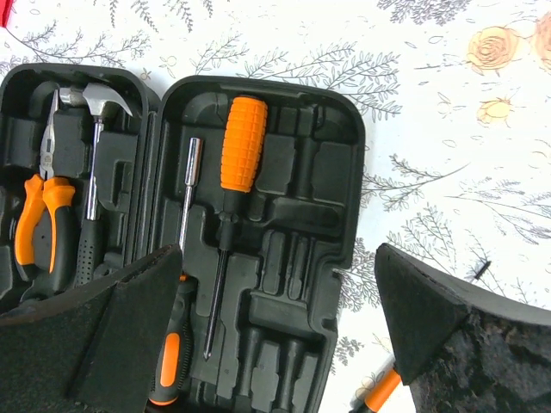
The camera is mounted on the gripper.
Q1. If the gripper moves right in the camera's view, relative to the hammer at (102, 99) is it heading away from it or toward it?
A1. away from it

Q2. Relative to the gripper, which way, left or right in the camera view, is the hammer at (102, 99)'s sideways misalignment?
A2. left

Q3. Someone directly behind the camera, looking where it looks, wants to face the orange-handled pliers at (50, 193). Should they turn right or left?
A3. left

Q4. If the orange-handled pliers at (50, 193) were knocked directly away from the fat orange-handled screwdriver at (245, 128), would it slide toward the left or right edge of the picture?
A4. left

